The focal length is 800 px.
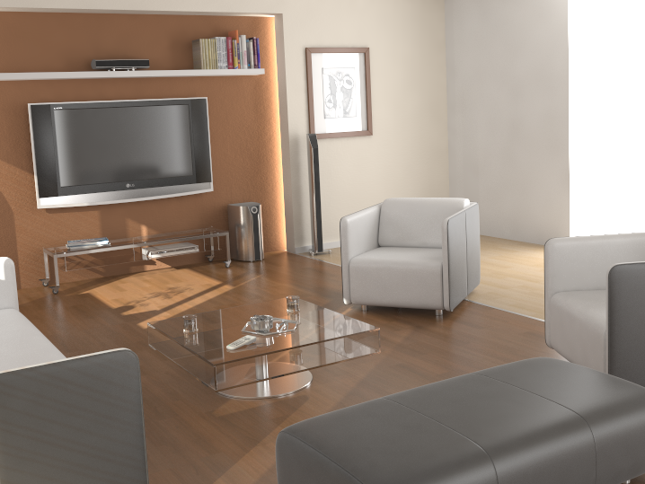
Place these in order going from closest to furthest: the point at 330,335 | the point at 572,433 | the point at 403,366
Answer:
1. the point at 572,433
2. the point at 330,335
3. the point at 403,366

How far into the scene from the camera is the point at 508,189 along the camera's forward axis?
796 cm

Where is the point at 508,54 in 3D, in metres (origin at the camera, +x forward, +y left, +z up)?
(7.71, -1.82, 1.83)

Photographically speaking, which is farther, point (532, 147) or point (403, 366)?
point (532, 147)

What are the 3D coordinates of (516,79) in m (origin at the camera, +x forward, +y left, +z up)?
(7.67, -1.89, 1.58)

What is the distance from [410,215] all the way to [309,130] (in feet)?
7.42

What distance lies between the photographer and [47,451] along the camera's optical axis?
2.50m

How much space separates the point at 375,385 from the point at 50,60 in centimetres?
430

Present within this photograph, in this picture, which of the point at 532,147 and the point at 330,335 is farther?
the point at 532,147

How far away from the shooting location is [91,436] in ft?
8.42

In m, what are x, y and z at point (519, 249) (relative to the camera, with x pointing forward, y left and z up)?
(7.52, -1.86, -0.07)

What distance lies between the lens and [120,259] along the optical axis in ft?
22.7

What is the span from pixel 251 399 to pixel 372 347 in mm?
659

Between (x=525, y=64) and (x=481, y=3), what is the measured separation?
2.85 feet

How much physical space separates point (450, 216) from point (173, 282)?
2660 mm

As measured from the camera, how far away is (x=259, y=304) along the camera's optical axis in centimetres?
460

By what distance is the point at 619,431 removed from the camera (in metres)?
2.74

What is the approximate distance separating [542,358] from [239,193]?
483cm

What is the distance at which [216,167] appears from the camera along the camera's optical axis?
7572 mm

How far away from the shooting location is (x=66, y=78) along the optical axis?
262 inches

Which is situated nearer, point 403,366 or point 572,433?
point 572,433

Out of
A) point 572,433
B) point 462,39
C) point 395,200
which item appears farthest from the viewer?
point 462,39

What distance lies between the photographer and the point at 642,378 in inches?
142
